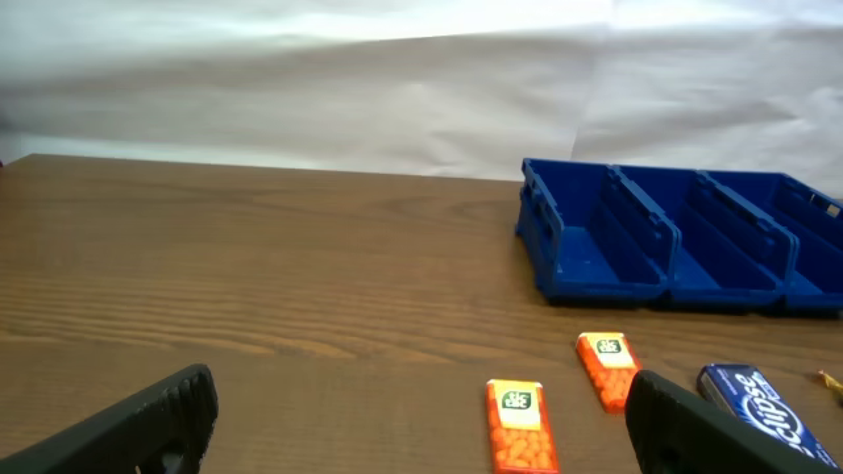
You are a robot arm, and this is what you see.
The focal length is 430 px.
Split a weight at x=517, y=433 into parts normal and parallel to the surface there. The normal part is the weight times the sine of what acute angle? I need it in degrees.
86

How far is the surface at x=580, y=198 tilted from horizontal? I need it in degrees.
89

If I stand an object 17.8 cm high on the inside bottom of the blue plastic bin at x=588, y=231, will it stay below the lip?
no

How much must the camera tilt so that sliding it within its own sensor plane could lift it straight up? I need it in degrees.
31

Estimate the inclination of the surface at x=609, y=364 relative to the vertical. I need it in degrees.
84

